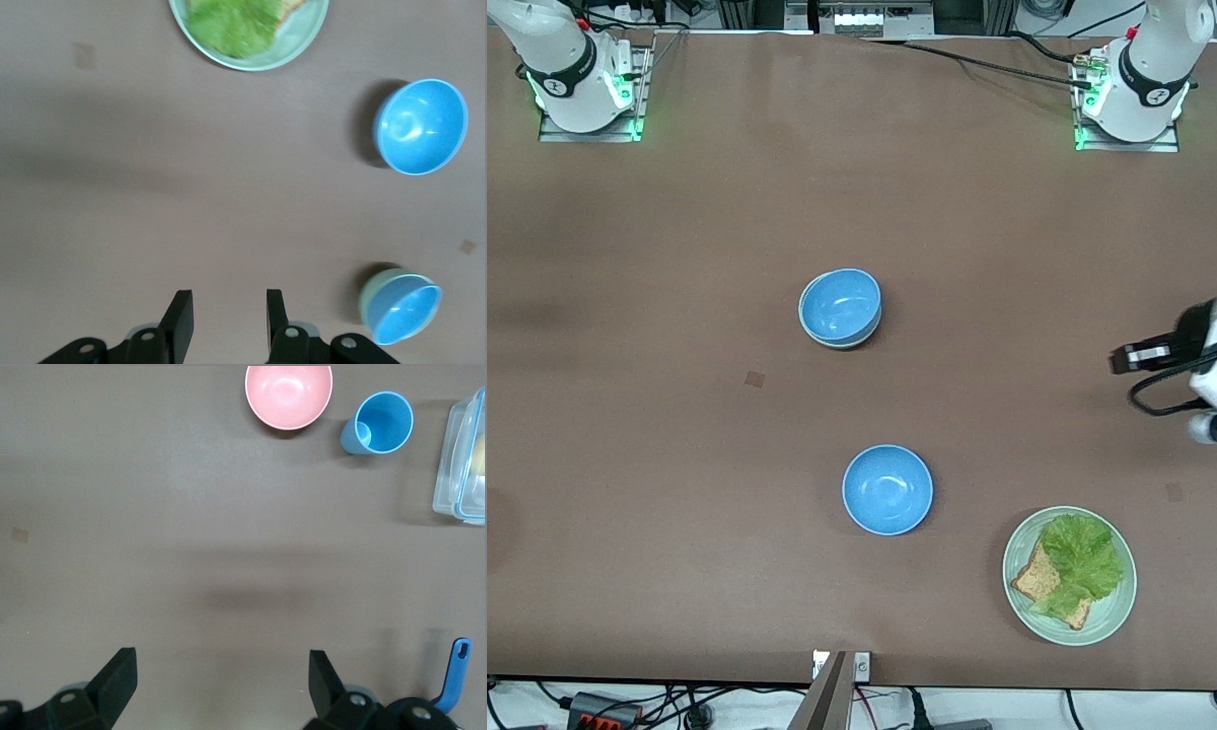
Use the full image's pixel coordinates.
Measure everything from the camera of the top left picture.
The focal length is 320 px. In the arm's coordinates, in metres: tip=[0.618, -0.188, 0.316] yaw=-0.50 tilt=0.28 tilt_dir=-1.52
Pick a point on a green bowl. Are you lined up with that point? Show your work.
Green bowl: at (370, 292)
Where the gripper would land: (209, 158)
Error right in the picture: about 0.251 m
Error up in the picture: about -0.230 m
Picture right, in the arm's axes = (cos(yaw), sin(yaw)) = (cos(-0.50), sin(-0.50)) = (0.878, -0.479)
Picture up, in the arm's axes = (-sin(yaw), cos(yaw)) = (0.479, 0.878)
Move = error right * picture right + error up * picture up = 0.251 * (0.878, -0.479) + (-0.230) * (0.479, 0.878) = (0.110, -0.322) m
Goal = tip + move = (0.618, -0.188) + (0.110, -0.322) = (0.728, -0.510) m
Distance to move = sqrt(0.110^2 + (-0.322)^2) = 0.340 m
Lined up (within 0.02 m)? 0.340 >= 0.02, so no
